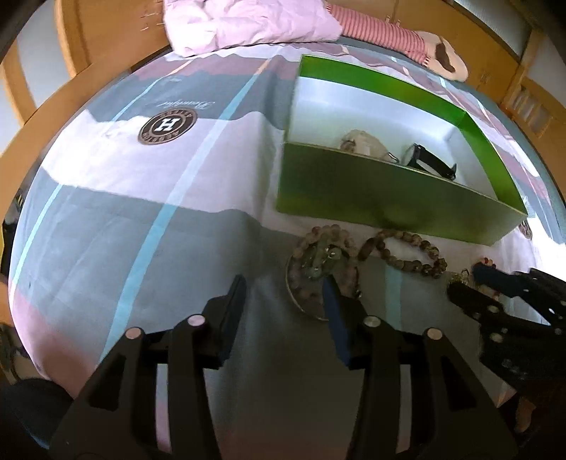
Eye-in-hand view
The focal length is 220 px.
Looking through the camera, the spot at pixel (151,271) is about 14.3 cm away.
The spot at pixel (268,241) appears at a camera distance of 16.3 cm.
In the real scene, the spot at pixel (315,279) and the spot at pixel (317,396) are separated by 8.5 cm, point to point.
